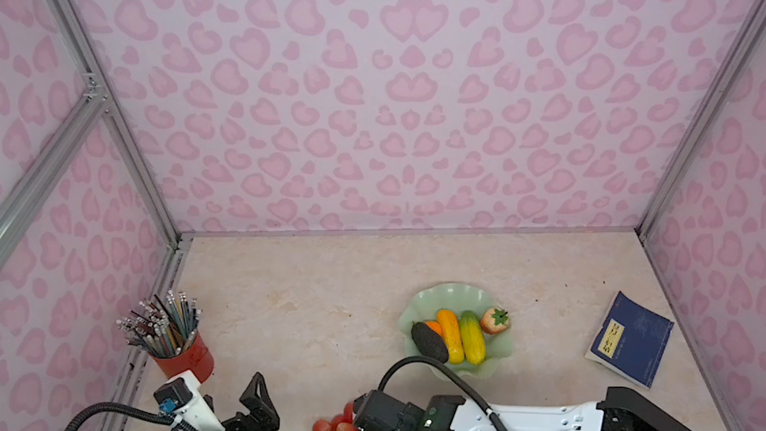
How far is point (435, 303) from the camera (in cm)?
104.5
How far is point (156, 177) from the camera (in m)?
1.137
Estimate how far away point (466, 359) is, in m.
0.976
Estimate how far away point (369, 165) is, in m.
1.124
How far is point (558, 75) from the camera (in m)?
0.969
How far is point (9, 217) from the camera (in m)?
0.710
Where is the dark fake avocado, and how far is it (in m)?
(423, 335), 0.965 m
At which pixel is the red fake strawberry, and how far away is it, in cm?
(495, 320), 96.4 cm
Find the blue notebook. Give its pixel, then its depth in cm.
(632, 337), 102.5 cm
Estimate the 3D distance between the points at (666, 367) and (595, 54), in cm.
62.6
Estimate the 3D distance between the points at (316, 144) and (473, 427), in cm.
72.4
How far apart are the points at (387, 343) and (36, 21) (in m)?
0.827
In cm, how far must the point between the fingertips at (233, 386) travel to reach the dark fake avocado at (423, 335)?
38.3
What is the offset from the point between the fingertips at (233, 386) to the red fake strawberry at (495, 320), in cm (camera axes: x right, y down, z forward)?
44.0, -7.7, 23.3
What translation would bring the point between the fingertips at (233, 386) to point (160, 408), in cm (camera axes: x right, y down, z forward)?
-4.1, -0.8, -14.9
